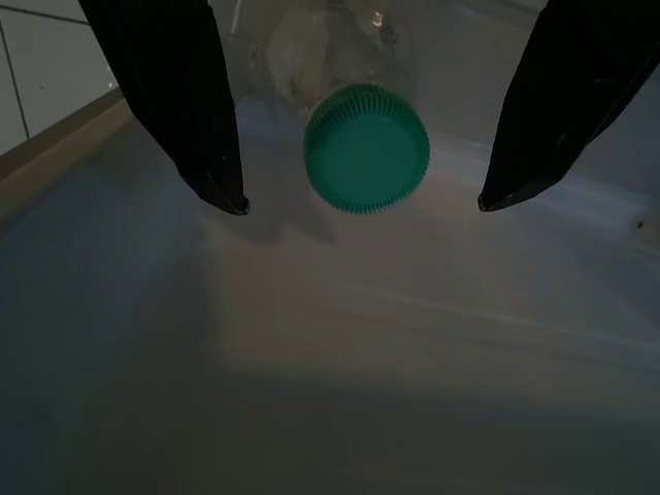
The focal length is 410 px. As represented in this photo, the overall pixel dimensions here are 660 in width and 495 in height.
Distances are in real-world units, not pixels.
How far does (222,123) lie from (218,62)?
0.48 inches

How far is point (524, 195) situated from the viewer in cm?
9.4

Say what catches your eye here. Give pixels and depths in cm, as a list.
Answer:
- green cap (367, 151): 9.0 cm

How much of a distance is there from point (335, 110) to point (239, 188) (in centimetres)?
3.3

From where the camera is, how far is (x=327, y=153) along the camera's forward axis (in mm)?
89

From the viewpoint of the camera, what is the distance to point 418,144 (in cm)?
8.8

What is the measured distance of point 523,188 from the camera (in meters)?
0.09

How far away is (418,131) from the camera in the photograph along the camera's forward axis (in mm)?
87

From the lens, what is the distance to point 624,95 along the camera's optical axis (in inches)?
2.70

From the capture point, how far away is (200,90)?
0.250ft

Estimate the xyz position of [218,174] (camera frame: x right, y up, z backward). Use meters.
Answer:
(-0.025, 0.017, -0.090)

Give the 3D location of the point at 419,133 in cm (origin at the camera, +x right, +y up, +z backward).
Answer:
(1.9, 2.6, -8.7)

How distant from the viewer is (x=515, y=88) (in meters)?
0.09
